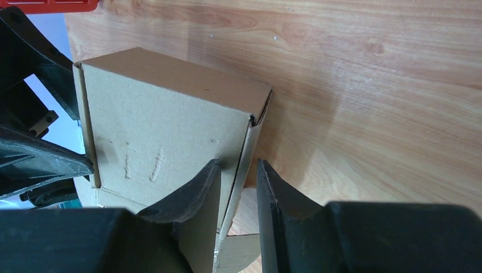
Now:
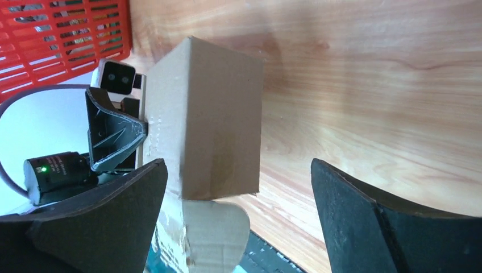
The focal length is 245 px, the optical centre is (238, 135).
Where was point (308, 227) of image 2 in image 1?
hidden
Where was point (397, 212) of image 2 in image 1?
on the gripper
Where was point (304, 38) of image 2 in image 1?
[348, 32]
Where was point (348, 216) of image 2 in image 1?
on the gripper
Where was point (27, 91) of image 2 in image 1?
out of view
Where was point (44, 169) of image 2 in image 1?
out of view
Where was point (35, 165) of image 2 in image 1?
out of view
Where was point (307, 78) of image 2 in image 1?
[336, 86]
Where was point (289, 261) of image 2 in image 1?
out of view
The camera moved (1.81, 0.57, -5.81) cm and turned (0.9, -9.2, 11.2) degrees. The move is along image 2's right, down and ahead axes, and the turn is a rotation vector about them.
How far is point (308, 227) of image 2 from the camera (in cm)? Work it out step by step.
In image 1: hidden, so can't triangulate
Depth by eye ≈ 25.9 cm
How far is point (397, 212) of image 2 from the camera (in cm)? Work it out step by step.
In image 1: it moves with the camera, so can't triangulate
Depth by eye ≈ 6.6 cm
